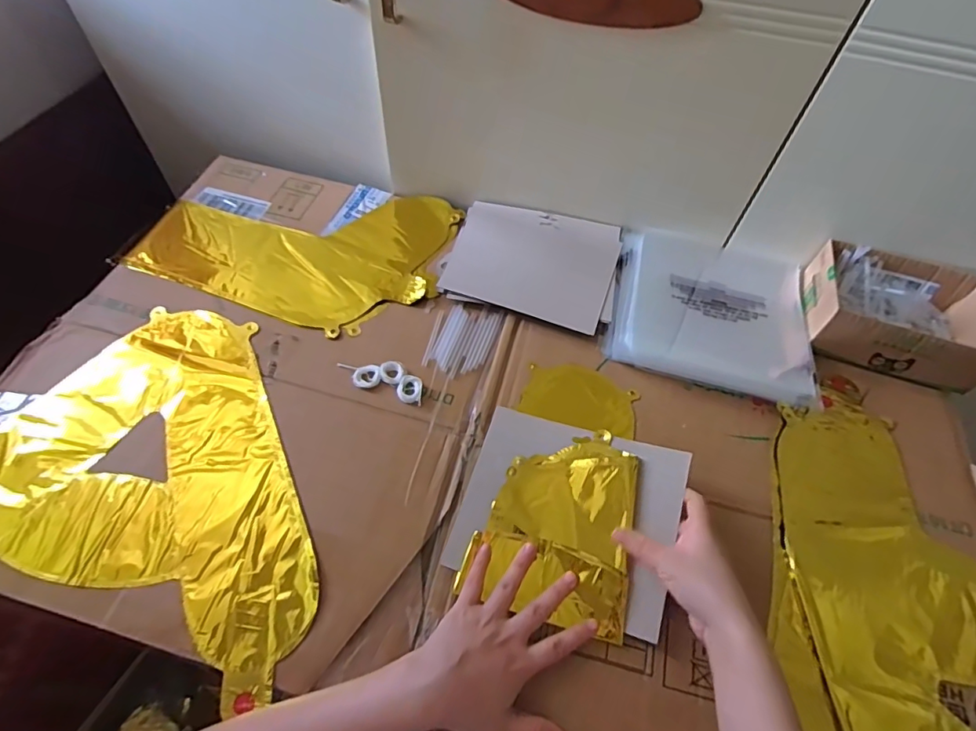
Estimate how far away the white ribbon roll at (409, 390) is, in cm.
54.4
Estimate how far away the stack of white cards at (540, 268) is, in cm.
65.2
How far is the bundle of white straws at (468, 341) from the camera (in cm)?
59.2
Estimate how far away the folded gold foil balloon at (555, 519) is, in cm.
47.9
